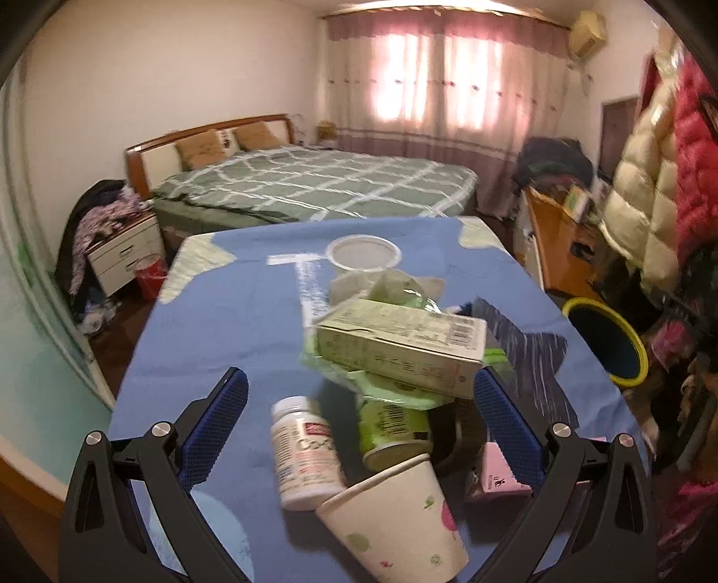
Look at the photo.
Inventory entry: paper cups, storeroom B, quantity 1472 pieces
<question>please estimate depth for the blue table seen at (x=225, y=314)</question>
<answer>about 330 mm</answer>
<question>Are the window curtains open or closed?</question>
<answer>Closed</answer>
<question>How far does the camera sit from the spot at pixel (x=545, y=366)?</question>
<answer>about 262 mm</answer>
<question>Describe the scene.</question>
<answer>A gripper reaches toward a cluttered table with a blue cover, holding a white bottle, a green can, cups and boxes. Behind it is a bedroom with a large bed and a curtained window. Puffy jackets hang on the right.</answer>
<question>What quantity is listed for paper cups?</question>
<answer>The listed quantity is 1472 pieces.</answer>
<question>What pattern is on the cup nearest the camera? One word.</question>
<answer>Dots</answer>
